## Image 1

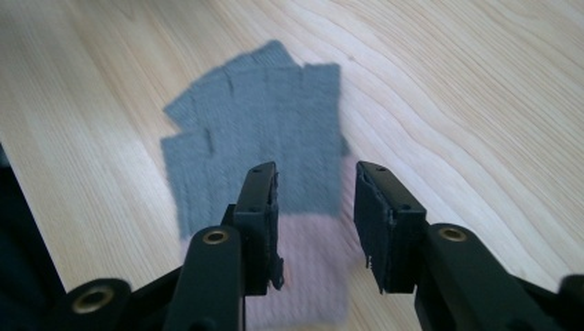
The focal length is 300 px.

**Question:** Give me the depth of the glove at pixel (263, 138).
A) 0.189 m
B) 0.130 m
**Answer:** A

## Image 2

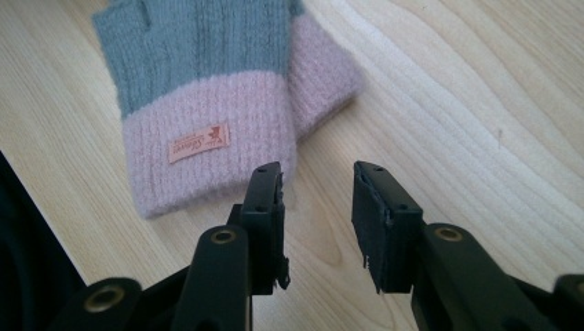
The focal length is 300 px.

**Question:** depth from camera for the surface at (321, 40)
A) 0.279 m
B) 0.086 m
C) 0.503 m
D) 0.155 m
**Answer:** D

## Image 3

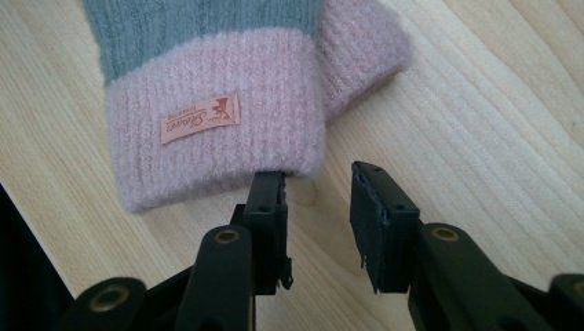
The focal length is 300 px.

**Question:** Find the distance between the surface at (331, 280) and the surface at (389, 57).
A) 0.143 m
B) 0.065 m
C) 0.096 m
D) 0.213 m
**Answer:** C

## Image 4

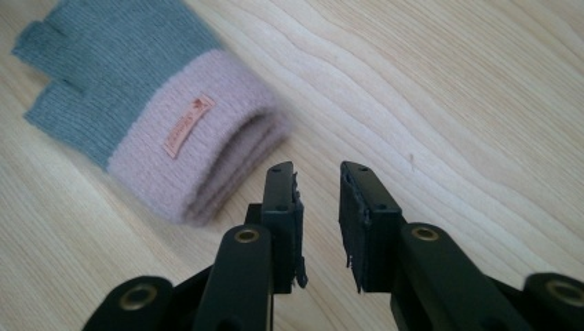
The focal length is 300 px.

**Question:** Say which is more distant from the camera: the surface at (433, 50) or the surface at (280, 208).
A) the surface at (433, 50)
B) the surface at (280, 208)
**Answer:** A

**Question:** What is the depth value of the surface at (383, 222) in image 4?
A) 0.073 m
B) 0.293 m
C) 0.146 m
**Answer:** A

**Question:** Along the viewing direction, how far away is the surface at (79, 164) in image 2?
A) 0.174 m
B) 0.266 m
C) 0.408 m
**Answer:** A

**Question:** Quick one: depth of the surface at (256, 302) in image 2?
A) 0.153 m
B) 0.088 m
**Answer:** A

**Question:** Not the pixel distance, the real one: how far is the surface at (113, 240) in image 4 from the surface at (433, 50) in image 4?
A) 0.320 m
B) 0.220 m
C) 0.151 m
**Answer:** B

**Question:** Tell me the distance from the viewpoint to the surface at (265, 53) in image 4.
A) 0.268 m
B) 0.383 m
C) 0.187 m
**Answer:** C

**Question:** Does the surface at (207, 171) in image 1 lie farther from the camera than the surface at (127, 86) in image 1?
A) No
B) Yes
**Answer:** A

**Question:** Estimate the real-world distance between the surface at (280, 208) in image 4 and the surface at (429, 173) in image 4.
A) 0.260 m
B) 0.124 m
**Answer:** B

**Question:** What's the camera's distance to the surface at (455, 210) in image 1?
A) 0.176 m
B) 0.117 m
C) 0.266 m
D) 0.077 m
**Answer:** A

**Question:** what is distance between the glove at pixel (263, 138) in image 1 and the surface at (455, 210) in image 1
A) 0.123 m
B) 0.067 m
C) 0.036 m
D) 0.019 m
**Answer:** A

